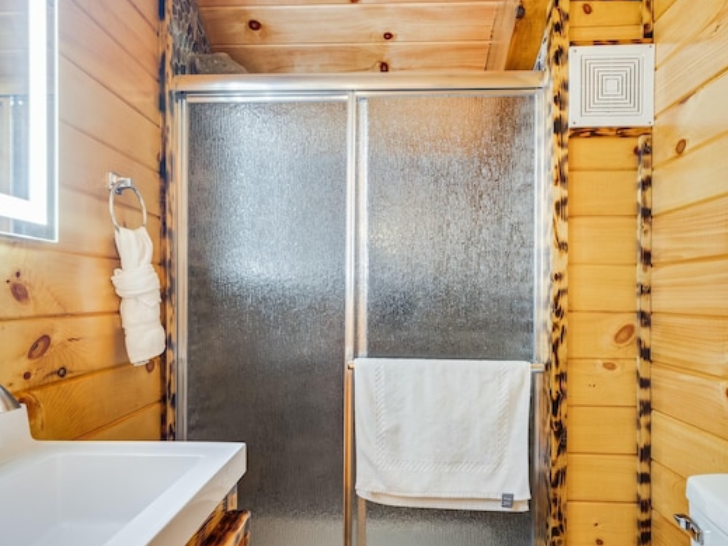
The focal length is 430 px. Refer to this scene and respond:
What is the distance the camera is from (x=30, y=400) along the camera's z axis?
850mm

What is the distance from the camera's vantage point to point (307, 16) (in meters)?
1.51

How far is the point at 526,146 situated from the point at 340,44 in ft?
2.50

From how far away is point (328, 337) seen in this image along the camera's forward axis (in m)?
1.33

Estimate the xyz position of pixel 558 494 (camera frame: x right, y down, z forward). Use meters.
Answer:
(0.56, 0.64, 1.21)

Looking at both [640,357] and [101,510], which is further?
[640,357]

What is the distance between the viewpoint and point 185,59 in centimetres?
146

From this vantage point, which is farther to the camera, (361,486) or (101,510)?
(361,486)

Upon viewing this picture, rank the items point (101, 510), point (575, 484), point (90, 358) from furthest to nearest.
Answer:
point (575, 484) → point (90, 358) → point (101, 510)

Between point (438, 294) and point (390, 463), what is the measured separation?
0.53 m

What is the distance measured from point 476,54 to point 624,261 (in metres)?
0.90

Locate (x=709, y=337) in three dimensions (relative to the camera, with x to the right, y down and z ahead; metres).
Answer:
(0.79, 0.15, 0.97)

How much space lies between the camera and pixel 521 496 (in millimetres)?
1210

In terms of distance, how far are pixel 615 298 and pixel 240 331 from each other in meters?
1.13

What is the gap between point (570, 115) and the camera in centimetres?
126

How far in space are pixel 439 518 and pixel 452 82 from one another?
1.33 metres

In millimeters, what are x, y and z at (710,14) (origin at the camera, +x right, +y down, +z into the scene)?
(798, -591, 1018)

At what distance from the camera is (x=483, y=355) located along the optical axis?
50.9 inches

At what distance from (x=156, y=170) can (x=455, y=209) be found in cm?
93

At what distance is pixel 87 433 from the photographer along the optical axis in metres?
1.00

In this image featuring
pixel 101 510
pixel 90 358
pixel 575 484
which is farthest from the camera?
pixel 575 484

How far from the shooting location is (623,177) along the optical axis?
1.26m
